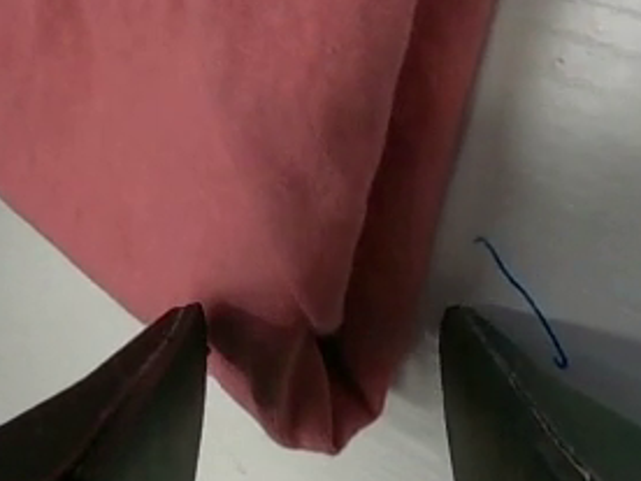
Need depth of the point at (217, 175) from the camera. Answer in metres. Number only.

0.152

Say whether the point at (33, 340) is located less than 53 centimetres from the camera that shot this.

Yes.

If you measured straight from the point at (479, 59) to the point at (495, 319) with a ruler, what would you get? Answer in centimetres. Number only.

4.2

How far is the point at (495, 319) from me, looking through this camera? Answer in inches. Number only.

5.7

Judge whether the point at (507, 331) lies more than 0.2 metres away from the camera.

No.

